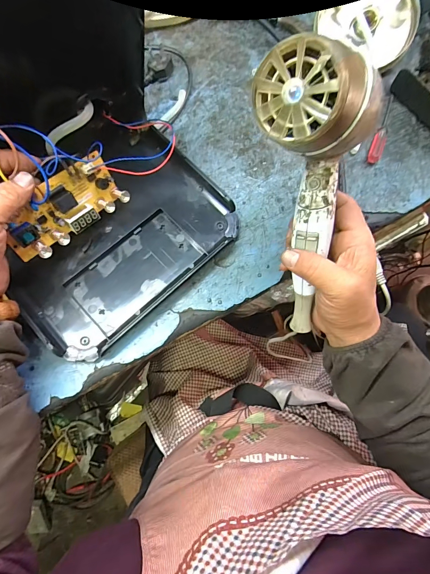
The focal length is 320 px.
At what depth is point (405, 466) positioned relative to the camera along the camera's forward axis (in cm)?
32.6

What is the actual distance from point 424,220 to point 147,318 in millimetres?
386

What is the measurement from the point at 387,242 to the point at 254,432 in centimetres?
29.7

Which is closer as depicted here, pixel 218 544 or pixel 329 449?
pixel 218 544

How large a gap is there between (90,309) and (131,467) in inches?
16.36

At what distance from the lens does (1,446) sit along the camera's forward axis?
0.28 meters

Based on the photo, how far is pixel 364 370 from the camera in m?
0.31

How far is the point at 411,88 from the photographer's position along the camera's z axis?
0.43m

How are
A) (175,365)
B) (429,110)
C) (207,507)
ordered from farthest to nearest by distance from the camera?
(175,365)
(429,110)
(207,507)

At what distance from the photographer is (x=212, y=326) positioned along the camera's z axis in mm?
645

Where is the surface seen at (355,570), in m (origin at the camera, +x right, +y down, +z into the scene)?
(0.082, 0.164, 0.186)

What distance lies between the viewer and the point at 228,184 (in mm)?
411

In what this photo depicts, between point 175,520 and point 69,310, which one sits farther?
point 69,310

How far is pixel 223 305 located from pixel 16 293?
0.744 feet

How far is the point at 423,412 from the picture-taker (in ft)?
1.02

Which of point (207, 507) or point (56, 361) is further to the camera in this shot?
point (56, 361)

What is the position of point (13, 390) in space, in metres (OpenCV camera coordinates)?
(-0.185, 0.094, 0.293)

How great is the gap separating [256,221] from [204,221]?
0.07m

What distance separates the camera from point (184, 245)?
14.87 inches

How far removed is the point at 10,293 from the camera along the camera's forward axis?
34.4cm

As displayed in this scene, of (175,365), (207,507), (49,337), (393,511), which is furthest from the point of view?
(175,365)

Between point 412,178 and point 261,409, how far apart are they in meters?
0.36

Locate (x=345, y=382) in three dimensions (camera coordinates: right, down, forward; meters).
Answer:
(0.138, 0.101, 0.338)
